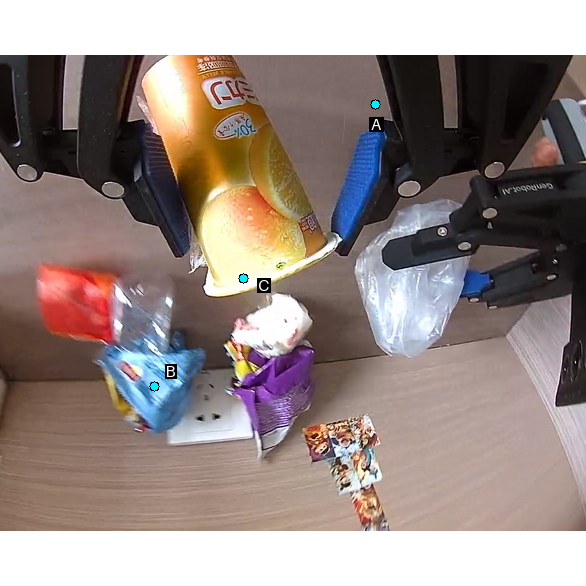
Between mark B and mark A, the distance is 26cm.
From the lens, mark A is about 17cm away.
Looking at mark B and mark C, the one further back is mark B.
